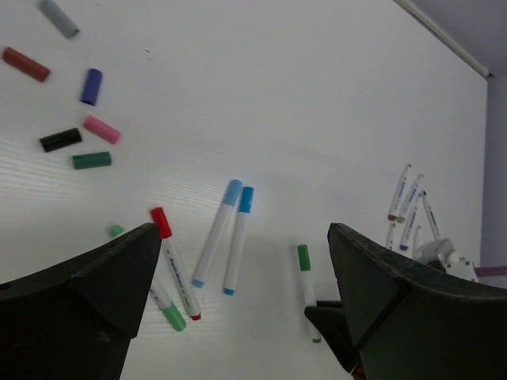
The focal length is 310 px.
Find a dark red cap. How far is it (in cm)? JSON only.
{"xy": [157, 213], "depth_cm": 29.8}
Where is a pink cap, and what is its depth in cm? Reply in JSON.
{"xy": [99, 128], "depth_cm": 27.2}
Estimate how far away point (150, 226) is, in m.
0.138
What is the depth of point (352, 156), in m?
0.465
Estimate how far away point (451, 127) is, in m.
0.637
